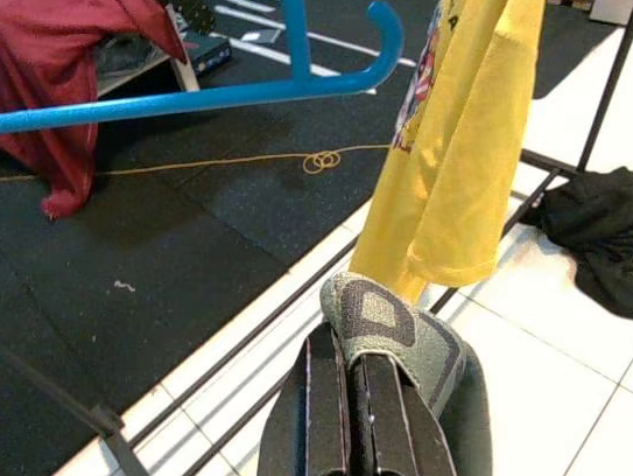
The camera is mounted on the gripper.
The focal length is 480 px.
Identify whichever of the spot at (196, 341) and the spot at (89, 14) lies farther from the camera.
It would be the spot at (89, 14).
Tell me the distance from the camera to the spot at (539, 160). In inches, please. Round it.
Around 42 inches.
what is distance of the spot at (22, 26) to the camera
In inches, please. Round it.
Maybe 43 inches.
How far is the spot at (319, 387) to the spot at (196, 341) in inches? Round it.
38 inches
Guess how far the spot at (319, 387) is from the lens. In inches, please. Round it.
Maybe 3 inches.
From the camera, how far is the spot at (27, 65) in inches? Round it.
Close to 43 inches.
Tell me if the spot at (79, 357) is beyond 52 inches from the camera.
No
